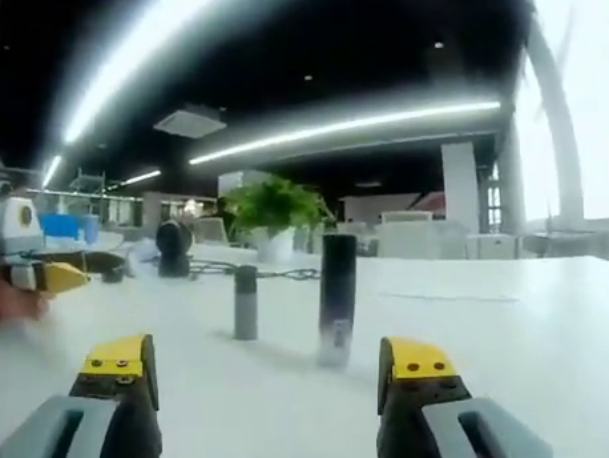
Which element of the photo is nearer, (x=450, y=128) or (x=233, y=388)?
(x=233, y=388)

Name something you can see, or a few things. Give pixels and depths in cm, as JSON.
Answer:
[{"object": "short cylinder", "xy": [246, 302], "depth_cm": 30.7}, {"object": "bottle", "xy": [339, 297], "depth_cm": 24.1}]

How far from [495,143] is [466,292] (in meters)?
5.349

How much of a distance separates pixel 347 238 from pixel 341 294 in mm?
49

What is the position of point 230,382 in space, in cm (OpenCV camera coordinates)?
(-5.6, 12.6, 20.0)

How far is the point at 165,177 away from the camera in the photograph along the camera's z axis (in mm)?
4745

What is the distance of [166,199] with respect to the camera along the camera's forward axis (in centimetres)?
474.6

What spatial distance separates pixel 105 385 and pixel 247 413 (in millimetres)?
127

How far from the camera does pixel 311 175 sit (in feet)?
17.678

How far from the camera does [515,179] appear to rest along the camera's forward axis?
3393 millimetres

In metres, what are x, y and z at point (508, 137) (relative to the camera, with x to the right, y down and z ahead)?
(3.310, -1.338, 3.471)

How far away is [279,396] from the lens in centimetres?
18.6

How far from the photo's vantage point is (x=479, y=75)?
256.0 cm

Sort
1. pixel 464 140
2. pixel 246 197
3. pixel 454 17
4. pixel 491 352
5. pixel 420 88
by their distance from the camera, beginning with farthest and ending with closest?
pixel 464 140, pixel 420 88, pixel 454 17, pixel 246 197, pixel 491 352

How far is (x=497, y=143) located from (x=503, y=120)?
2.423 ft

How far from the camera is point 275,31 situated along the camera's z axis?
6.991 ft

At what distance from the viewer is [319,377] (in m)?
0.219

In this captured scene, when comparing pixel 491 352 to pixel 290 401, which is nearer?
pixel 290 401
